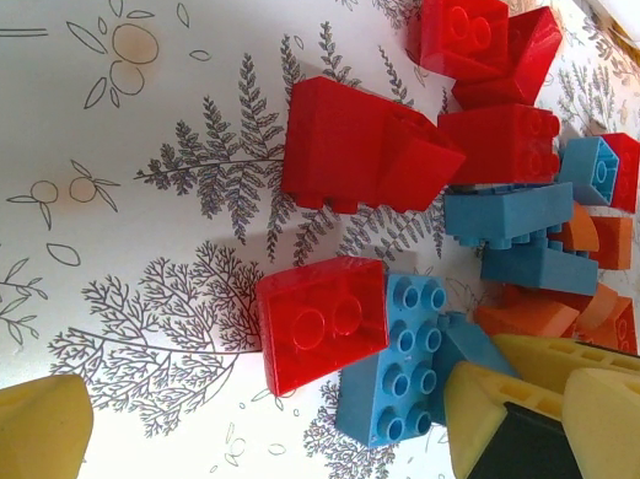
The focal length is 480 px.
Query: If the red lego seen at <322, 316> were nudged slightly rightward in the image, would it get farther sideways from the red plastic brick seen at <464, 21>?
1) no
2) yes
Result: 1
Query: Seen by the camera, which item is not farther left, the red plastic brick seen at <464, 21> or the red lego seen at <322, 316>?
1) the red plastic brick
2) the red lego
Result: 1
